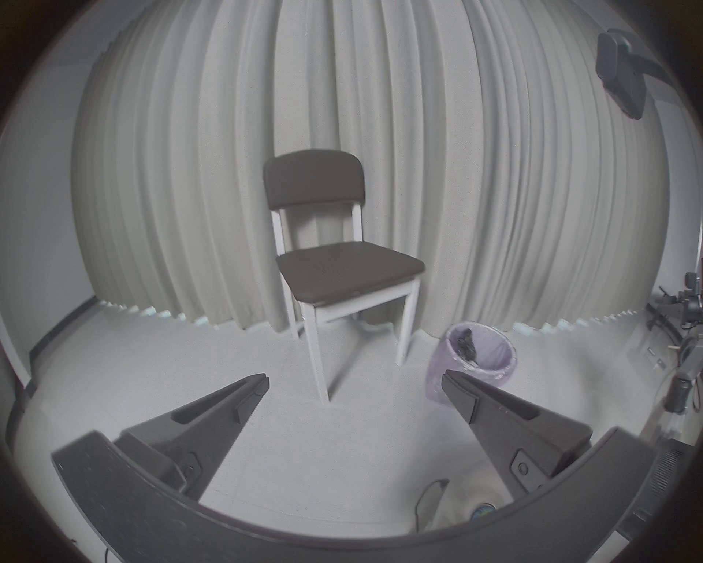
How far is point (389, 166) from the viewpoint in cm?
61.9

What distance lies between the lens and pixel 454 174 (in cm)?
57.6

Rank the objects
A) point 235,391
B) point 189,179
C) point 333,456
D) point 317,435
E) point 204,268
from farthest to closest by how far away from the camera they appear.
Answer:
point 204,268 → point 189,179 → point 317,435 → point 333,456 → point 235,391

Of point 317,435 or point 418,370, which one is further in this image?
point 418,370

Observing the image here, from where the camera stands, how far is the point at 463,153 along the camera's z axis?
1.710ft

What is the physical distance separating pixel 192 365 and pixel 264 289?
524mm

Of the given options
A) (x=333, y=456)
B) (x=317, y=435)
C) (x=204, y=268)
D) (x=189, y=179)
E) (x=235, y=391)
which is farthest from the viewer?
(x=204, y=268)

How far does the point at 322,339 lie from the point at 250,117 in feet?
3.190

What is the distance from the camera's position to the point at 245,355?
0.779 m

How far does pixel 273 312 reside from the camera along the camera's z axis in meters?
0.867

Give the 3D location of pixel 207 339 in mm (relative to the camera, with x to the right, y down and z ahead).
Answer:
(-771, 306, 854)

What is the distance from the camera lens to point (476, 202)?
56.1 cm

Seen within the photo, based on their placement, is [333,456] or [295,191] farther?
[295,191]

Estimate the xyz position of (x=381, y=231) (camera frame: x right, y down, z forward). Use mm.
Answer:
(122, -199, 728)

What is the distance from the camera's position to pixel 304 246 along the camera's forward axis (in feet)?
2.643

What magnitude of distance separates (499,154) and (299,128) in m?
0.732

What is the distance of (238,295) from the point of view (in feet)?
2.775

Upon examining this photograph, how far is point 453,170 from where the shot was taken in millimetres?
575

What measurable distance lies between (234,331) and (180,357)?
0.322 meters

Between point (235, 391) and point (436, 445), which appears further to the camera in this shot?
point (436, 445)

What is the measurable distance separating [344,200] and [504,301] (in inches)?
36.29

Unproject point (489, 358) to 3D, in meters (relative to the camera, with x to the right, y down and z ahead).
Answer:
(0.477, 0.260, 0.533)

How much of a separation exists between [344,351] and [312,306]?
1.548ft
